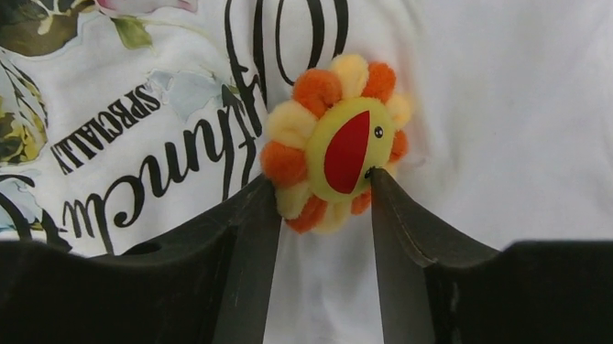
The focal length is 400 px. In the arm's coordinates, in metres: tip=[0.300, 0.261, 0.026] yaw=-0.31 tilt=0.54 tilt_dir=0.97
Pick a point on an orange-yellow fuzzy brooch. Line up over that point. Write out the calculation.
Orange-yellow fuzzy brooch: pixel (337, 137)
Spot straight below the gripper: (325, 176)
Offset right in the picture ~ 0.003 m
Offset up in the picture ~ 0.020 m
Picture right, in the arm's axes = (cos(yaw), sin(yaw)) = (cos(-0.31), sin(-0.31)) = (0.952, -0.305)
Picture up, in the arm's axes = (-sin(yaw), cos(yaw)) = (0.305, 0.952)
Move = offset right * picture right + offset up * picture up = 0.003 * (0.952, -0.305) + 0.020 * (0.305, 0.952) = (0.009, 0.018) m
New position = tip + move = (0.300, 0.261) + (0.009, 0.018) = (0.309, 0.279) m
Length of the move = sqrt(0.009**2 + 0.018**2) = 0.02012 m
Lined up before moving (within 0.02 m)? 0.02012 >= 0.02, so no
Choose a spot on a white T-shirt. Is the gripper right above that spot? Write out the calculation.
White T-shirt: pixel (537, 14)
Spot straight below the gripper: (325, 176)
Offset right in the picture ~ 0.086 m
Offset up in the picture ~ 0.057 m
Picture right, in the arm's axes = (cos(yaw), sin(yaw)) = (cos(-0.31), sin(-0.31)) = (0.952, -0.305)
Picture up, in the arm's axes = (-sin(yaw), cos(yaw)) = (0.305, 0.952)
Move = offset right * picture right + offset up * picture up = 0.086 * (0.952, -0.305) + 0.057 * (0.305, 0.952) = (0.099, 0.028) m
New position = tip + move = (0.300, 0.261) + (0.099, 0.028) = (0.399, 0.289) m
Length of the move = sqrt(0.099**2 + 0.028**2) = 0.103 m
Lined up (within 0.02 m)? 0.103 >= 0.02, so no
